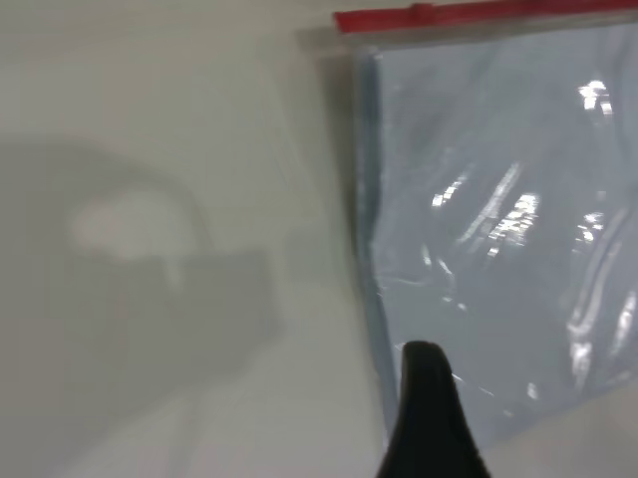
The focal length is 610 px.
The estimated depth of the bag at x=439, y=149 from the camera is thirty centimetres.
Straight-line distance, the point at x=106, y=286 to the bag at x=439, y=149: seventeen centimetres.
A straight line from the point at x=456, y=301 to the point at x=437, y=94 would be ten centimetres long.
Measured point to point, the point at x=13, y=237 and the point at x=310, y=302 are twelve centimetres apart.
From where the picture was taken, the point at x=237, y=116 is about twenty-six centimetres away.
